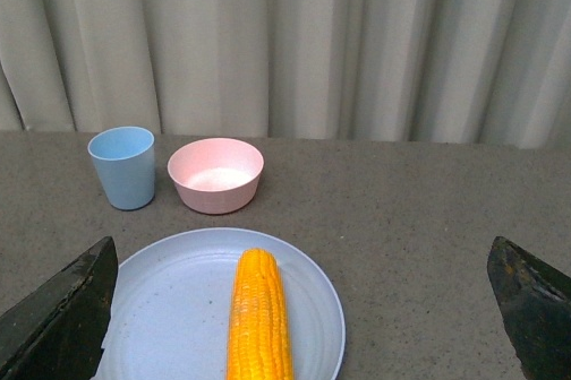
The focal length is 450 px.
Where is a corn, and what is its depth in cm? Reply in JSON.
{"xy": [258, 329], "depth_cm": 35.1}
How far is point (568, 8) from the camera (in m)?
0.577
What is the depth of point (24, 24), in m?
0.625
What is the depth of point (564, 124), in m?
0.682
